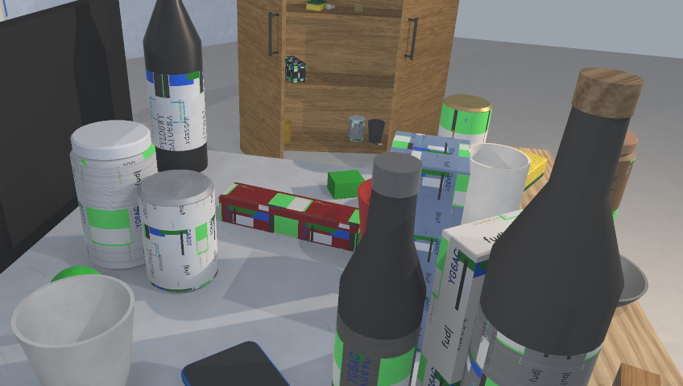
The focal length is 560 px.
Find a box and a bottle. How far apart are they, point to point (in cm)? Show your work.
Box: pixel (291, 215), depth ≈ 66.9 cm
Bottle: pixel (382, 284), depth ≈ 35.7 cm
Offset in the image plane ≈ 9.2 cm
Depth offset = 66.9 - 35.7 = 31.2 cm
Distance = sqrt(offset in the image plane^2 + depth offset^2) = sqrt(9.2^2 + 31.2^2) = 32.5 cm
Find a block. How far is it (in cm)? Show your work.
Location: (344, 183)
Opposite edges: (345, 170), (347, 197)
Size in pixels = sqrt((347 - 345)^2 + (197 - 170)^2) = 27 px
Actual size ≈ 3.9 cm
Distance = focal length * actual size / size in pixels = 560 * 3.9 / 27 = 80.9 cm
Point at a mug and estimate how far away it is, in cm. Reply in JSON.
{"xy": [493, 182], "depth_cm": 67.3}
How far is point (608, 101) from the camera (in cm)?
27.1
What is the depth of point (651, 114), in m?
3.338
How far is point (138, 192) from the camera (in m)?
0.541
